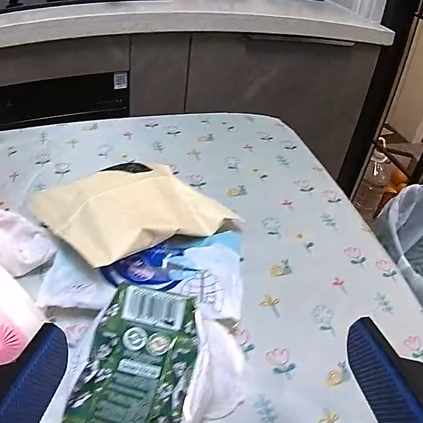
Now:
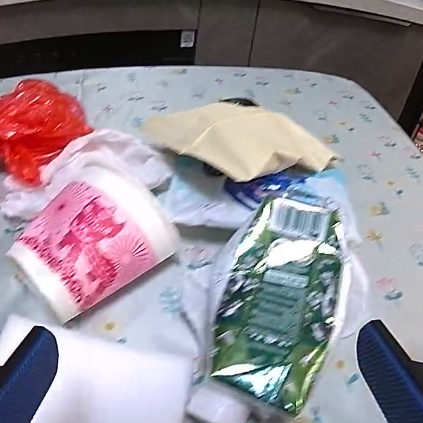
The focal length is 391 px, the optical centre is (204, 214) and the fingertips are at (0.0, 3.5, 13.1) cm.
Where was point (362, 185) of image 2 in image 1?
[265, 242]
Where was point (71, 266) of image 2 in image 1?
out of view
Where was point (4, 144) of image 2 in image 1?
out of view
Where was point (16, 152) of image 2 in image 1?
out of view
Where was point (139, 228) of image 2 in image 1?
[7, 317]
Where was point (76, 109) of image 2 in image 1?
out of view
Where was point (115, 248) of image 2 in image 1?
out of view
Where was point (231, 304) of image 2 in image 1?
[80, 395]
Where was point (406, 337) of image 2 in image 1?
[299, 412]
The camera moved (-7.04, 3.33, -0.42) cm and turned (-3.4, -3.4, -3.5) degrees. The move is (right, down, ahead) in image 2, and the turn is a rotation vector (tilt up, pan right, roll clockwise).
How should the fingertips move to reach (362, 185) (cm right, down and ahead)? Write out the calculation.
In image 1: (265, 242)
Lens distortion: too large to triangulate
Depth by eye ≈ 32.4 cm
Right of the camera ≈ 13.9 cm
Down from the camera ≈ -2.6 cm
Offset = (right, down, depth) − fingertips = (13.9, -2.6, 32.4) − (0.0, 3.5, 13.1) = (13.9, -6.1, 19.3) cm
Would the fingertips close on that exact spot? no
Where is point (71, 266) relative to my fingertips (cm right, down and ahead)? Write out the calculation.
In image 1: out of view, so can't triangulate
Depth by eye ≈ 19.5 cm
Right of the camera ≈ -6.9 cm
Down from the camera ≈ 2.7 cm
Offset = (right, down, depth) − fingertips = (-6.9, 2.7, 19.5) − (0.0, 3.5, 13.1) = (-6.9, -0.8, 6.4) cm
Would the fingertips close on that exact spot? no
